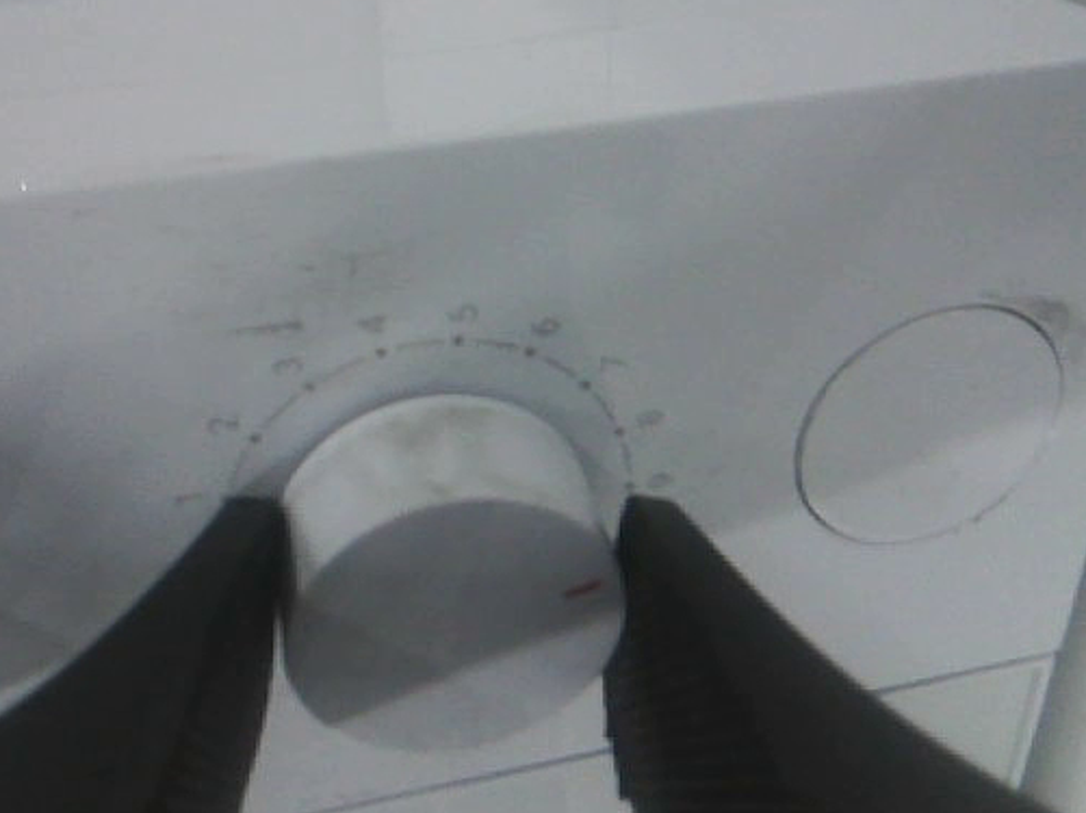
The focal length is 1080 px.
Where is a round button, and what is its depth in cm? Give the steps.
Pixel: (933, 423)
Opposite edges: (807, 507), (1053, 343)
Apparent span = √((1053 - 807)² + (507 - 343)²) = 296 px
True span ≈ 3.5 cm
Distance from the camera = focal length · true span / apparent span = 1080 · 3.5 / 296 = 12.8 cm
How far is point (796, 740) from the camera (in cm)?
7.9
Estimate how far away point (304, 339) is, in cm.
10.8
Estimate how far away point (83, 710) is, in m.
0.07
